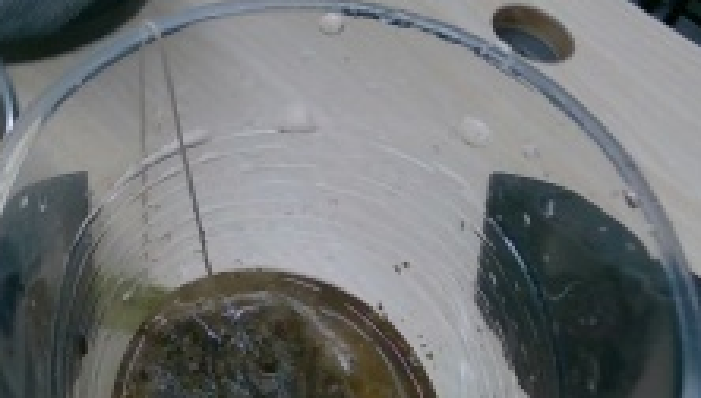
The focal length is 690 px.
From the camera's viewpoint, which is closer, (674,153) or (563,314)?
(563,314)

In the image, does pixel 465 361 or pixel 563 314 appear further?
pixel 465 361

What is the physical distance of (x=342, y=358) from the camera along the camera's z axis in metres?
0.165

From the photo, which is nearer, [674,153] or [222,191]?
[222,191]

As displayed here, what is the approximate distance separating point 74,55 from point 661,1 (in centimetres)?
103.2

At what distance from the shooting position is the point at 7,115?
137 millimetres

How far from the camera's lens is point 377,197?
0.537 ft

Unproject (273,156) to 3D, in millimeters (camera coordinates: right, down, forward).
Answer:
(-18, -10, 160)

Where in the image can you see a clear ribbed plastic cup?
[317, 270]

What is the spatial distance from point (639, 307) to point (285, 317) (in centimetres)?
9.1

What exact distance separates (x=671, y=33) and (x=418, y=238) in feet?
1.222

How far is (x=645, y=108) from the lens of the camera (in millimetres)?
414

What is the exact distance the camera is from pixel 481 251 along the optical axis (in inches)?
5.81

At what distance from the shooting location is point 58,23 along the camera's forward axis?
301mm

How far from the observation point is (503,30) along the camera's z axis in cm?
42.7

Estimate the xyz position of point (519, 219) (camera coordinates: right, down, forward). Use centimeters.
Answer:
(3.0, 0.4, 13.2)

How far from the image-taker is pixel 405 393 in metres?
0.160

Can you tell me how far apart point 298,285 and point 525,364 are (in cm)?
6.1
